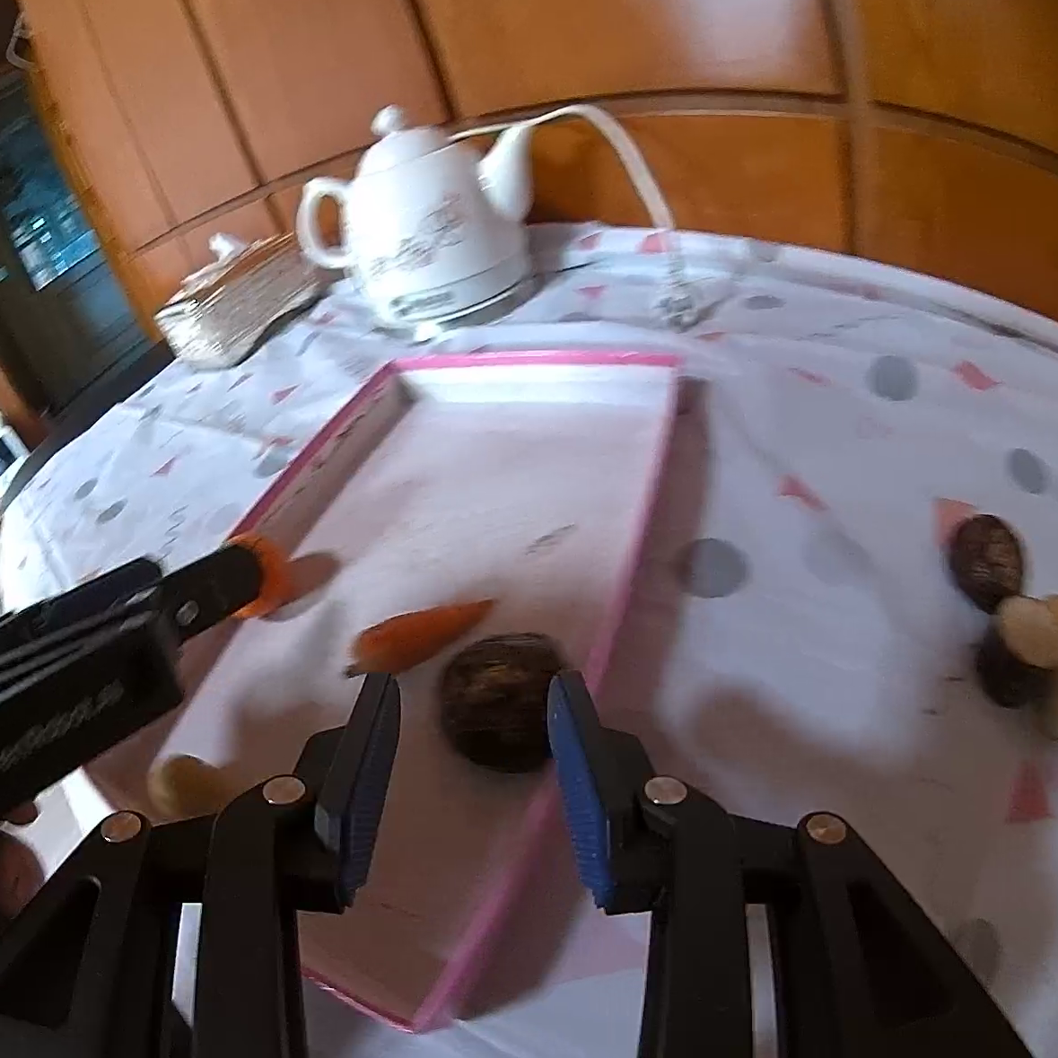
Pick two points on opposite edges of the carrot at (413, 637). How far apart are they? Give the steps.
Real size ≈ 6.2 cm
Edges: (347, 668), (493, 600)
Size in pixels = √((493 − 347)² + (668 − 600)²) = 161 px
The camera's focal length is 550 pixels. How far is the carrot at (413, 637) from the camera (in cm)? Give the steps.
Depth = focal length × real size / size in pixels = 550 × 6.2 / 161 = 21.2 cm
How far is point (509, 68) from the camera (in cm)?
36.7
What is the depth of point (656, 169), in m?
0.38
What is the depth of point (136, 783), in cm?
19.7
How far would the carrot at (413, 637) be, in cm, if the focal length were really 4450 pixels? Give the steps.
Depth = focal length × real size / size in pixels = 4450 × 6.2 / 161 = 171.4 cm
